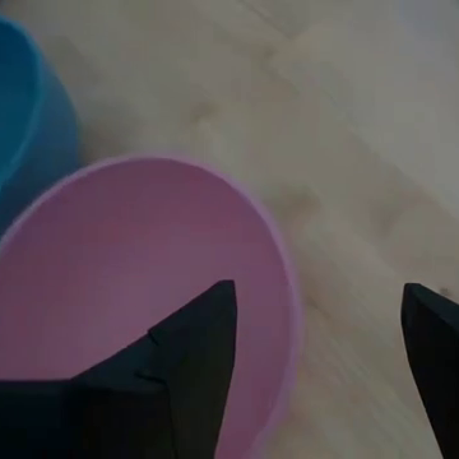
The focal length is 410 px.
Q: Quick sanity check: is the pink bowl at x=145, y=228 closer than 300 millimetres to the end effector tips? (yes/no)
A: Yes.
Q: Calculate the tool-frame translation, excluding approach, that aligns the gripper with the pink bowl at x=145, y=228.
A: Left by 80 millimetres, down by 21 millimetres.
